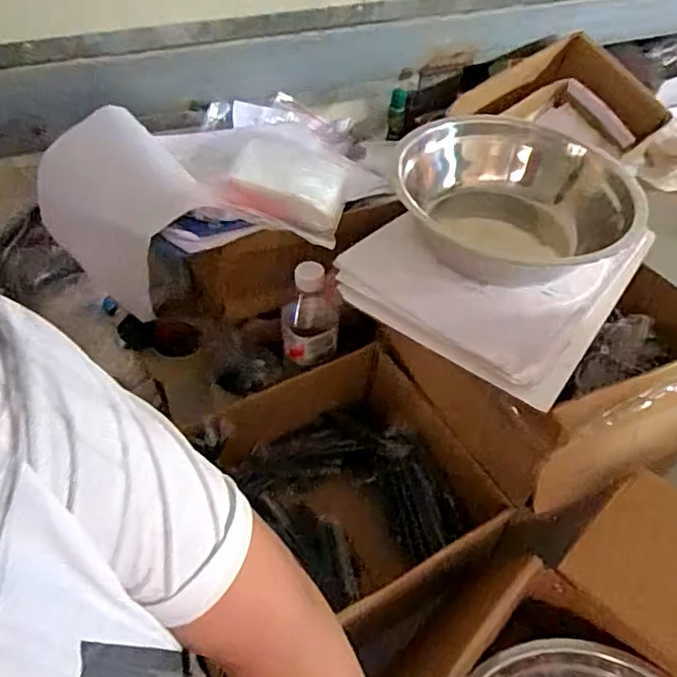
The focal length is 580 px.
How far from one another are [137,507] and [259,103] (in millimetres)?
694

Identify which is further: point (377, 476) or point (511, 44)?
point (511, 44)

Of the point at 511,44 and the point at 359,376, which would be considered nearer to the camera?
the point at 359,376

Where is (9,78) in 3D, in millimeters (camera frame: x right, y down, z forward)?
(-419, -331, 734)

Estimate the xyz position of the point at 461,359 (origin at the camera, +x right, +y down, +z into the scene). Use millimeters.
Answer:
(110, 19, 514)

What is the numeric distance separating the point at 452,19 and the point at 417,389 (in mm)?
570

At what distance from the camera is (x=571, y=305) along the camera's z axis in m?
0.56

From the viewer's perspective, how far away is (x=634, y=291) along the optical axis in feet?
2.03

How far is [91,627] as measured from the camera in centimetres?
26.5

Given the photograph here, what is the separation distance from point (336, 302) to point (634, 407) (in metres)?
0.33

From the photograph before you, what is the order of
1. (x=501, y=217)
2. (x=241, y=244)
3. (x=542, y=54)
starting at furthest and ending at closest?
1. (x=542, y=54)
2. (x=501, y=217)
3. (x=241, y=244)

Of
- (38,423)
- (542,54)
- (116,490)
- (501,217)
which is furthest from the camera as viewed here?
(542,54)

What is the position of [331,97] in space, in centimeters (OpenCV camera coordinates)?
(-1.0, -36.3, 87.0)

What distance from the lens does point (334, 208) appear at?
2.201 ft

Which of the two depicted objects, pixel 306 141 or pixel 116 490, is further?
pixel 306 141

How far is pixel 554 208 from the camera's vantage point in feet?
2.15

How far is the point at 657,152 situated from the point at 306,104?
2.460 ft

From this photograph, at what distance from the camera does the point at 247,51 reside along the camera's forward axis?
796 millimetres

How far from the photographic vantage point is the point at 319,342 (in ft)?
2.27

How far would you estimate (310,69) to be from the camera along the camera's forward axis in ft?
2.74

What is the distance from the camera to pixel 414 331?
20.98 inches

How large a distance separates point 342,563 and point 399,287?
0.986 ft

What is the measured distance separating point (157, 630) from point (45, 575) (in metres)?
0.08
